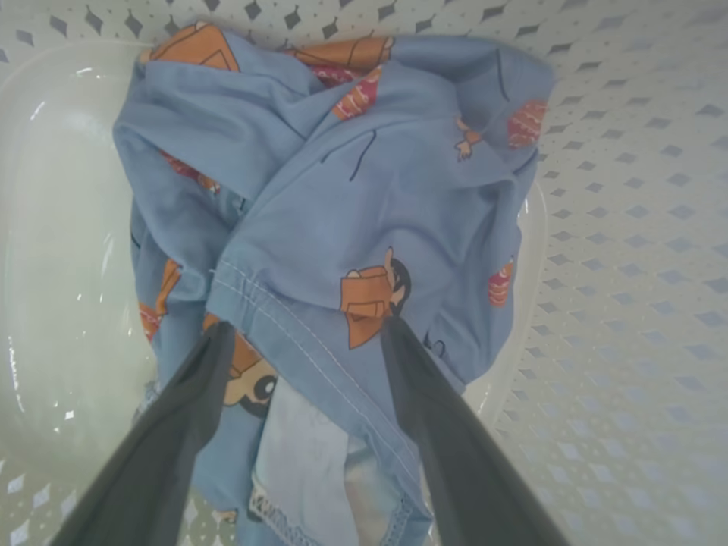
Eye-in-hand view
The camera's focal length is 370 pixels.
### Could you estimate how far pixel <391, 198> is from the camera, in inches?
~4.3 inches.

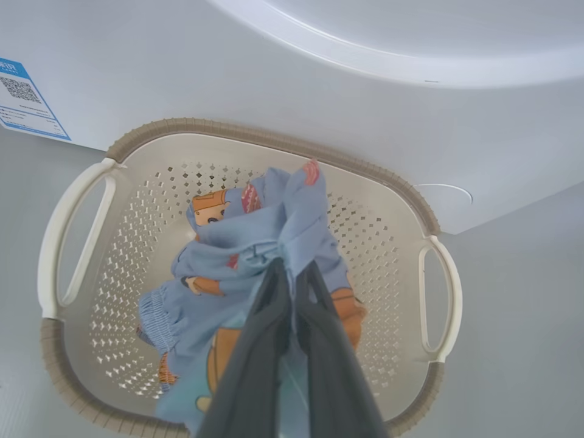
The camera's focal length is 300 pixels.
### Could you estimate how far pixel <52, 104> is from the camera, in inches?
~10.5 inches.

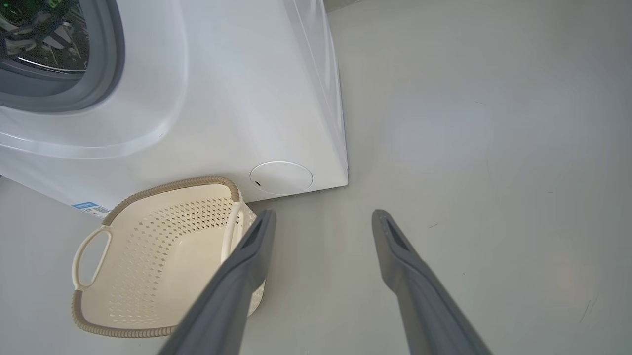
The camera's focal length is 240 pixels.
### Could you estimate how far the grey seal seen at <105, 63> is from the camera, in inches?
~9.8 inches.

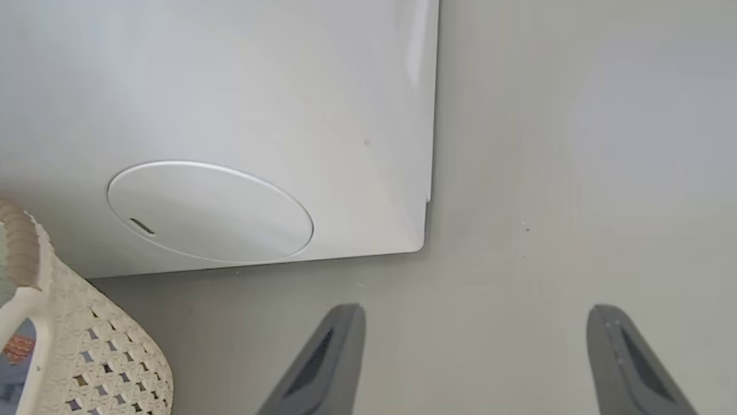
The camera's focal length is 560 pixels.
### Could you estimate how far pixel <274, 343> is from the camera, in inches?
~14.8 inches.

